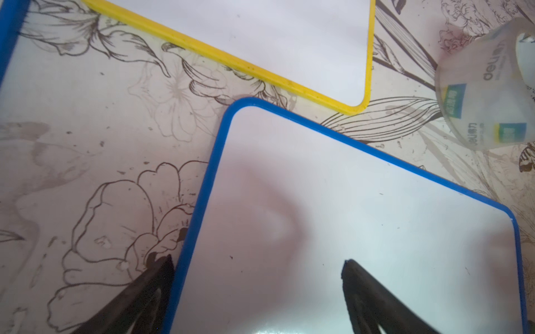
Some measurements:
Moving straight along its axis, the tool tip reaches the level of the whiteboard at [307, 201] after 4 centimeters.
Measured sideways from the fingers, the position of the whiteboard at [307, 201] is 3 centimeters to the right.
